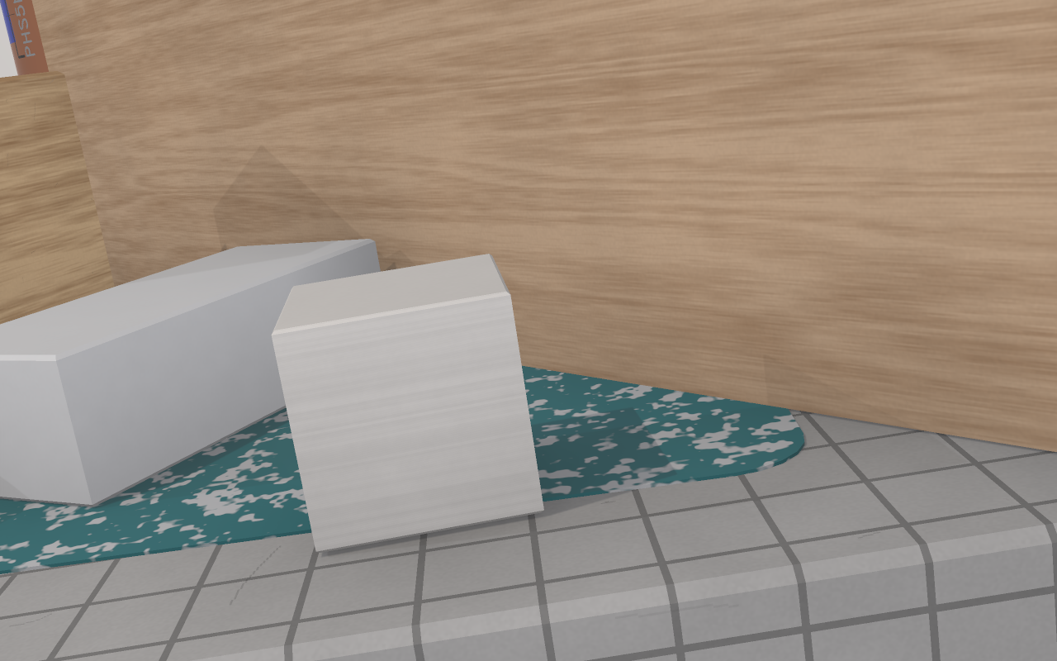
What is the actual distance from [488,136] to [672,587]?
138 mm

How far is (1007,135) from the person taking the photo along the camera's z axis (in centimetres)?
18.7

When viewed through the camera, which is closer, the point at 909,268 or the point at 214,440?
the point at 909,268

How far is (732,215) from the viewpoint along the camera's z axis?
0.759 feet

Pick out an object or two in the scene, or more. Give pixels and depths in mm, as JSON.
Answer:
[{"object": "block", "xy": [407, 402], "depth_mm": 195}]

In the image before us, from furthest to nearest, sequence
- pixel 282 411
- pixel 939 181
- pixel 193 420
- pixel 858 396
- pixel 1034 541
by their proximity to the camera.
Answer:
1. pixel 282 411
2. pixel 193 420
3. pixel 858 396
4. pixel 939 181
5. pixel 1034 541

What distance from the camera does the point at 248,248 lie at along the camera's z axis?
33.3cm

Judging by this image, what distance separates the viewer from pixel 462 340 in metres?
0.193

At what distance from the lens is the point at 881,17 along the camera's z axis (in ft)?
0.646

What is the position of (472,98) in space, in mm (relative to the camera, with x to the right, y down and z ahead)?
(-13, -54, 280)

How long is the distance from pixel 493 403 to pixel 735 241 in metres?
0.065

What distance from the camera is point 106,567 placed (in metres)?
0.209

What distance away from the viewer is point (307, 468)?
0.195 m

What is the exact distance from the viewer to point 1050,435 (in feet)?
0.638

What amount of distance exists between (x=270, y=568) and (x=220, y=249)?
217 millimetres

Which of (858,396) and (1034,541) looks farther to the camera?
(858,396)

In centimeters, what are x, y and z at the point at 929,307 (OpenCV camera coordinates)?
(6.8, -0.4, 20.5)

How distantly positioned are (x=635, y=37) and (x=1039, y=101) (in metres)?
0.082
